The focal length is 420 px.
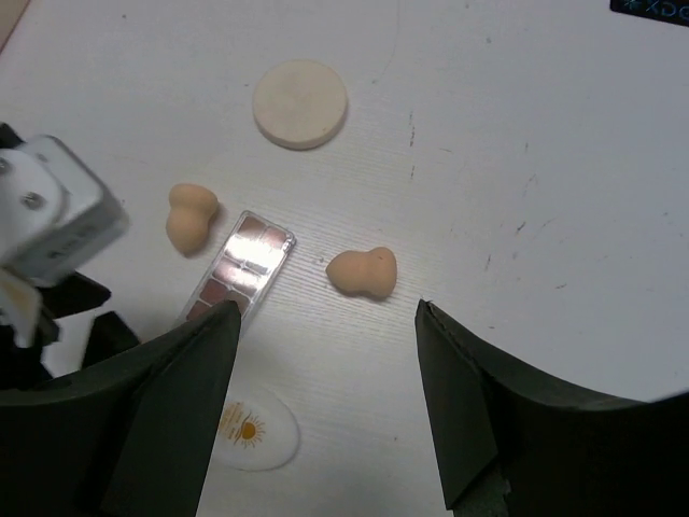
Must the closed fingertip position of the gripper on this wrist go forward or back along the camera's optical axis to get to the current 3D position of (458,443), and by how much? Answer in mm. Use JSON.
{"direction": "back", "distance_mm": 50}

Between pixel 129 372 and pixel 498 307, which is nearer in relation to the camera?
pixel 129 372

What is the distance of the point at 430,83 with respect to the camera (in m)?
0.404

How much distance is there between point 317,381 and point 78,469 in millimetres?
287

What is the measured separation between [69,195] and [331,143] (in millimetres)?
272

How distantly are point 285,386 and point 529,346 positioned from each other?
0.661 feet

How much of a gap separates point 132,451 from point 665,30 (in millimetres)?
559

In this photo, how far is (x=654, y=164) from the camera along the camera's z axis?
38.2cm

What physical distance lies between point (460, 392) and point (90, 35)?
1.654 feet

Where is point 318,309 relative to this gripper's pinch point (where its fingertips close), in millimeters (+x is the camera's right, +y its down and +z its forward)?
(-16, 21, 205)

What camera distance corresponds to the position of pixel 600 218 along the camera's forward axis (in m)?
0.370

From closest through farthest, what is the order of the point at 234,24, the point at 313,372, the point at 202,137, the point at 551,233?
the point at 313,372 < the point at 551,233 < the point at 202,137 < the point at 234,24

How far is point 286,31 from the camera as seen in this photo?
16.49 inches

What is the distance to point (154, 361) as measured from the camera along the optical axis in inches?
3.55

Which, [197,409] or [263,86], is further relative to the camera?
[263,86]

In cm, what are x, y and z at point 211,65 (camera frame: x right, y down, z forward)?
(-13.1, -19.6, 41.1)

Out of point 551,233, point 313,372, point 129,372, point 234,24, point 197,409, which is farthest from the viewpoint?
point 234,24

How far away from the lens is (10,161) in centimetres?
14.0

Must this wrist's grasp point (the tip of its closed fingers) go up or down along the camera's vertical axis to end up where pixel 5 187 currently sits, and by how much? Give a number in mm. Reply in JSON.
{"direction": "up", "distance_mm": 42}

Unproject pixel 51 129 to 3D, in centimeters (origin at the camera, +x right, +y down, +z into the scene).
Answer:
(-28.0, -12.9, 39.7)

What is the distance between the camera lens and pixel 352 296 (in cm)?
35.6

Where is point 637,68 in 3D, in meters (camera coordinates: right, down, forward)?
(0.285, -0.191, 0.405)

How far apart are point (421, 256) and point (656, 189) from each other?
224mm

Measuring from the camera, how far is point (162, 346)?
3.93 inches

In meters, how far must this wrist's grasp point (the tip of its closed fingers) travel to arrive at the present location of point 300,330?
0.206

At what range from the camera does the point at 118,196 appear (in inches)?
14.97

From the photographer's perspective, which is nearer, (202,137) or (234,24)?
(202,137)
